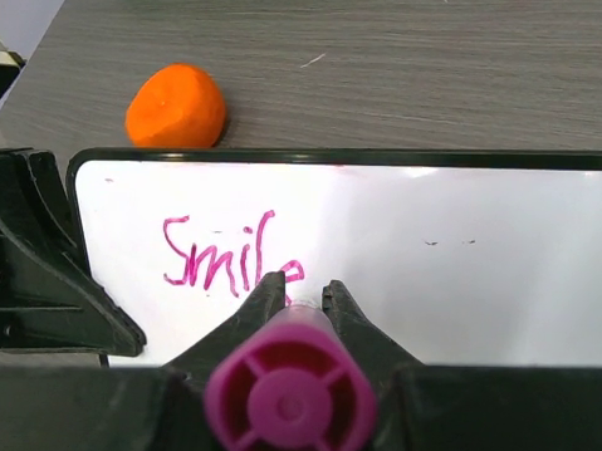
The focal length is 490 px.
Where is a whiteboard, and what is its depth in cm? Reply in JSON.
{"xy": [479, 265], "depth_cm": 16.6}
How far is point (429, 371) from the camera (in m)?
0.035
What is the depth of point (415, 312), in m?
0.182
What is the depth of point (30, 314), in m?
0.255
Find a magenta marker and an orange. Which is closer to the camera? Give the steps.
Magenta marker: pixel (289, 400), depth ≈ 4.8 cm
Orange: pixel (177, 111), depth ≈ 37.6 cm
Compare the depths: 4.8 < 37.6
Closer to the camera: magenta marker
